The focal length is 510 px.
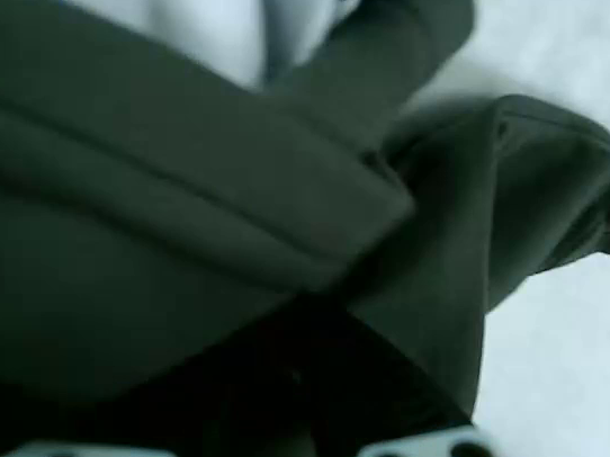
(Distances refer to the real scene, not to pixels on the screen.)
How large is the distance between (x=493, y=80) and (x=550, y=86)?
0.016 m

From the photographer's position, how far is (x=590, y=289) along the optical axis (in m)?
0.170

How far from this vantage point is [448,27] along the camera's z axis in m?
0.106

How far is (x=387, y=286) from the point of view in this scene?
0.125 meters

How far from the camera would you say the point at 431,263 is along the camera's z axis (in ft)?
0.403

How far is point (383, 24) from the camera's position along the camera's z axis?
0.328 ft

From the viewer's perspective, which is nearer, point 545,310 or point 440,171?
point 440,171

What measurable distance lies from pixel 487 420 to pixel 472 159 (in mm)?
132

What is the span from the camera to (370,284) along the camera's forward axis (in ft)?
0.415

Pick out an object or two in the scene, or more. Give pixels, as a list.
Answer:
- white shirt (215, 7)
- dark shirt (177, 187)

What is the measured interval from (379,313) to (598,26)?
86 millimetres

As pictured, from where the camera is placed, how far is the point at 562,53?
0.403 ft

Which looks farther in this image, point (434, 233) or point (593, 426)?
point (593, 426)

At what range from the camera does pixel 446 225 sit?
12.1 centimetres

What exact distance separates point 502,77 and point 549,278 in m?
0.073

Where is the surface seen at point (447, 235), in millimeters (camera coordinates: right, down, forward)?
(34, 2, 121)

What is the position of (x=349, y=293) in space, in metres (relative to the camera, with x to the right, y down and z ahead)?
(0.011, 0.016, 0.129)

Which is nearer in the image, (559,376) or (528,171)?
(528,171)
